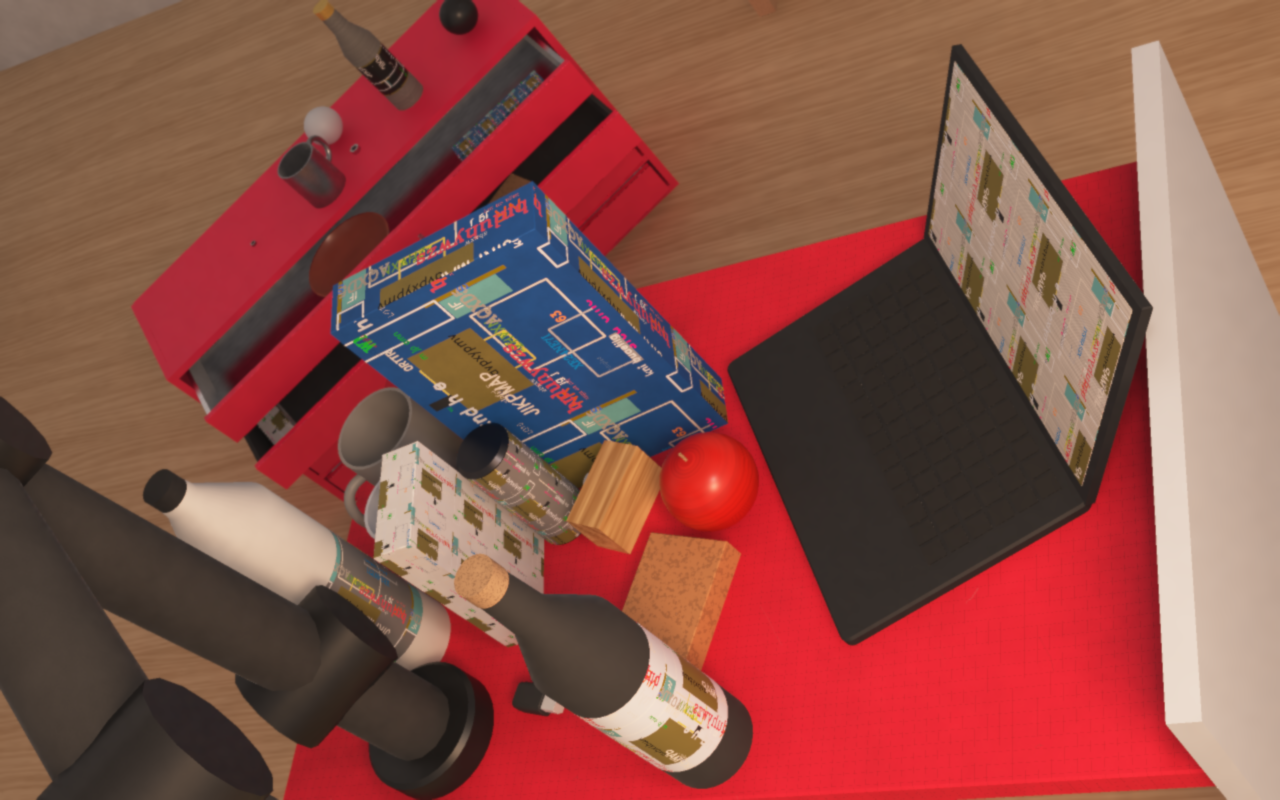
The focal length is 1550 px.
The camera is separated from the spot at (687, 604) by 1.22 m.
From where the picture was taken, the bottle at (298, 558) is about 1.24 m away.
Judging by eye, the spot at (597, 340) is 1.23 m from the camera.
